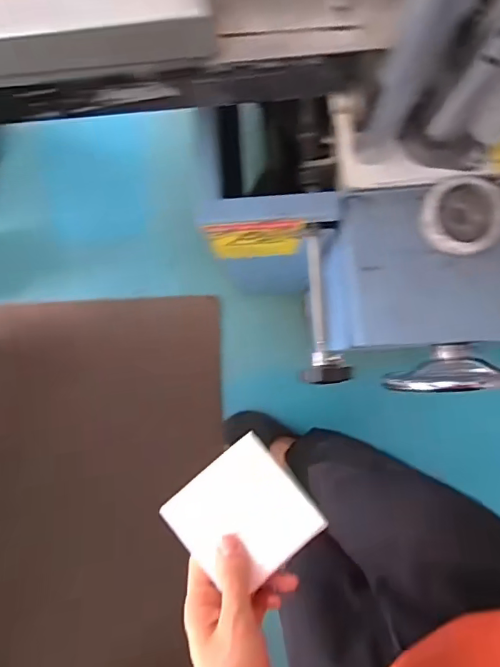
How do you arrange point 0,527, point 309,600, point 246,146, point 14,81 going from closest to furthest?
point 14,81
point 309,600
point 246,146
point 0,527

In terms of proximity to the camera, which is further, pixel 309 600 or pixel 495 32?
pixel 309 600

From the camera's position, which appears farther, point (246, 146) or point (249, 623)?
point (246, 146)

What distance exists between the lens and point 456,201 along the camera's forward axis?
505 millimetres

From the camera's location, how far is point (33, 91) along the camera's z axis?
406 millimetres

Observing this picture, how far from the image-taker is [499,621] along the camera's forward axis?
0.41 m

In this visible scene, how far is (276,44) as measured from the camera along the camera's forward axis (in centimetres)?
38.1

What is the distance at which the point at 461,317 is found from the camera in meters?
0.54

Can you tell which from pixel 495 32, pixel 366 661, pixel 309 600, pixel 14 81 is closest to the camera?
pixel 495 32

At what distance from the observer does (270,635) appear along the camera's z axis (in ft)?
2.34

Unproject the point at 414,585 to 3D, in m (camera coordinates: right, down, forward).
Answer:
(0.173, 0.265, 0.523)

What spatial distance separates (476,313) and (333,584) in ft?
1.29

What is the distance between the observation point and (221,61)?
386 mm

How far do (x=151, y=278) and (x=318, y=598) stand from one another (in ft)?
3.36

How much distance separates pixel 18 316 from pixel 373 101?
3.570 ft

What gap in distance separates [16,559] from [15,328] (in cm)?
67.2

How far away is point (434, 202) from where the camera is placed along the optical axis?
49.9 centimetres

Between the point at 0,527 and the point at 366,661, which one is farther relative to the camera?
the point at 0,527

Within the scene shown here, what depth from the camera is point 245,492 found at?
403mm

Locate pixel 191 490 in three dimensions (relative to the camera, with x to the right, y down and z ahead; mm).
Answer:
(-49, 129, 410)

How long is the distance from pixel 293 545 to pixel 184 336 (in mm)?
901

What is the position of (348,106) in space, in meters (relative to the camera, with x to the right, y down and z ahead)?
(0.081, -0.186, 0.408)

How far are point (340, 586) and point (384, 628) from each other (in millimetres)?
154
